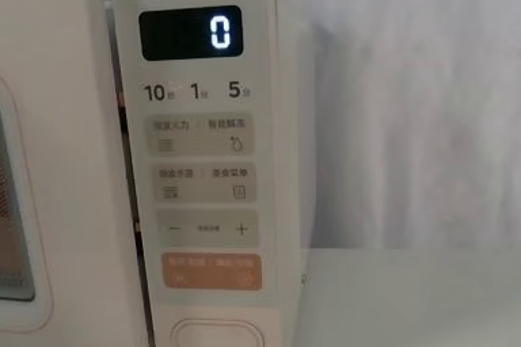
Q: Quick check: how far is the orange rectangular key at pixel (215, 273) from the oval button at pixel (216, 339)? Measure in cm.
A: About 4.5 cm
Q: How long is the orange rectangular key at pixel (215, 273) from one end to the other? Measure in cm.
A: About 5.8 cm
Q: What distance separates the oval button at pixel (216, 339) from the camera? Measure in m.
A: About 0.324 m
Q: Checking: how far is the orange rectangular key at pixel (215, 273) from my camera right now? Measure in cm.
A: About 30.8 cm
